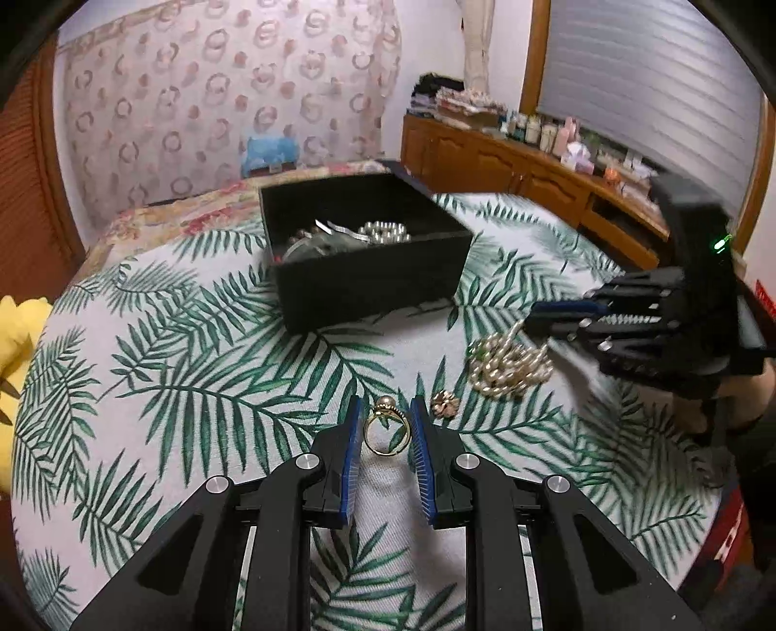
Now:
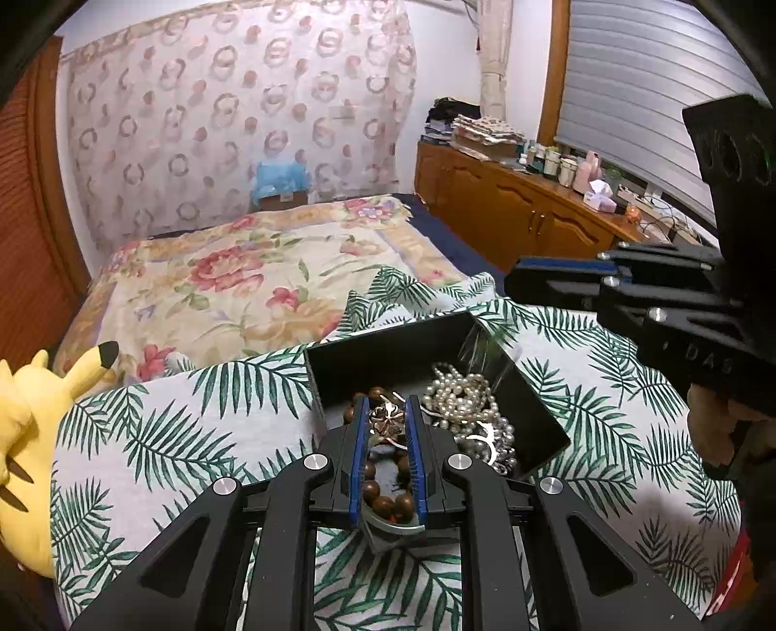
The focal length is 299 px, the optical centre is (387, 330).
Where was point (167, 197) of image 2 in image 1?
[161, 173]
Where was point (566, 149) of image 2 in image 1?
[547, 119]
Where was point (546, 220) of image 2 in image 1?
[525, 182]
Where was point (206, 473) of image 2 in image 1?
[171, 295]
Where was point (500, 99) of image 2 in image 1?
[483, 72]
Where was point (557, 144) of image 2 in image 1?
[539, 115]
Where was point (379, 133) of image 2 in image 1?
[365, 107]
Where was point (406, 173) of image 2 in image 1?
[392, 144]
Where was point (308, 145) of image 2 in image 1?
[297, 120]
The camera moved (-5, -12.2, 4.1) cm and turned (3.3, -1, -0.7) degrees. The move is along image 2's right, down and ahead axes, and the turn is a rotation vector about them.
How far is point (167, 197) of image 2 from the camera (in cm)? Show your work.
Same point in image 1: (161, 173)
Lens distortion: too large to triangulate
Depth ≈ 134.5 cm
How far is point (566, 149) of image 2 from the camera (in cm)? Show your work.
Same point in image 1: (547, 119)
Lens distortion: too large to triangulate
Depth ≈ 133.9 cm
